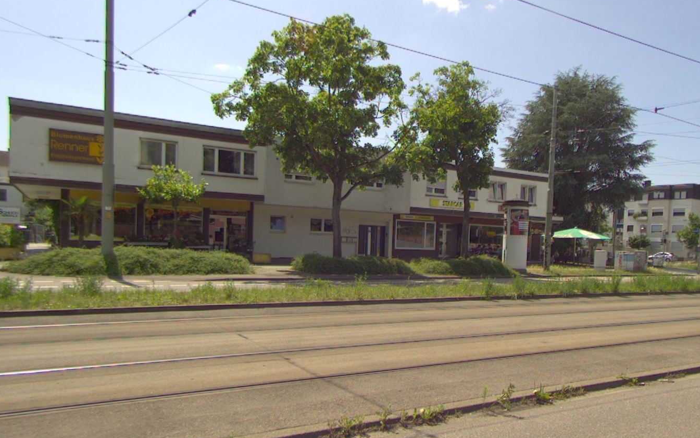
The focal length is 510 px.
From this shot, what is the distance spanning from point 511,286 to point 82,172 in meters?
20.6

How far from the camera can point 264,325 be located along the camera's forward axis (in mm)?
8635

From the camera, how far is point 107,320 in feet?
27.8

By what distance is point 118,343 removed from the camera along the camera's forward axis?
6.80 m

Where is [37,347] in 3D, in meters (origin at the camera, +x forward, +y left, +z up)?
(6.47, 3.96, -1.56)

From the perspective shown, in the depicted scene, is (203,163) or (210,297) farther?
(203,163)

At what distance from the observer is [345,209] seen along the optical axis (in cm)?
3414

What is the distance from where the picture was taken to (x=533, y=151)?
54.4 metres

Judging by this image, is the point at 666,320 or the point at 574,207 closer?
the point at 666,320

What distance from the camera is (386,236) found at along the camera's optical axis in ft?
117

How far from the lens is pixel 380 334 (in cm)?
814

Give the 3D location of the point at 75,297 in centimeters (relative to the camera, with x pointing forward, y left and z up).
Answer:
(954, 511, -142)

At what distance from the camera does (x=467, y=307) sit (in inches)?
463

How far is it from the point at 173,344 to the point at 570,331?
6.78 metres

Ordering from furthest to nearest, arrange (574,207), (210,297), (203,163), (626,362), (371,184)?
(574,207)
(371,184)
(203,163)
(210,297)
(626,362)

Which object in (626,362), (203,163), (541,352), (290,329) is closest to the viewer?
(626,362)

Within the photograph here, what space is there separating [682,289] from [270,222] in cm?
2189

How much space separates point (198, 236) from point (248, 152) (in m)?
5.38

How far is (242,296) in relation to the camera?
10981 millimetres

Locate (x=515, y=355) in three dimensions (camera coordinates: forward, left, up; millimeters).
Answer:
(6963, -2292, -1823)

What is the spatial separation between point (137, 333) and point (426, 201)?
2896 centimetres

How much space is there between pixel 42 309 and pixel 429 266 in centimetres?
1923
